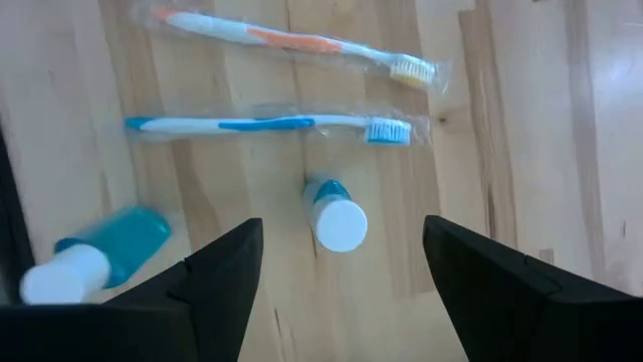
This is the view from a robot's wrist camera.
Question: From the TCP, which is closer: the white cap at (x=340, y=221) or the blue toothbrush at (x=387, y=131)?
Answer: The white cap.

Question: How much reach is still needed along the approach axis to get level with the small blue bottle at (x=103, y=252), in centimetres?
Answer: 3.1 cm.

Question: What's the left-right and up-down distance between where the gripper is pointing and the small blue bottle at (x=103, y=252), in centimetres?
Answer: Left: 10.9 cm, then down: 2.8 cm.

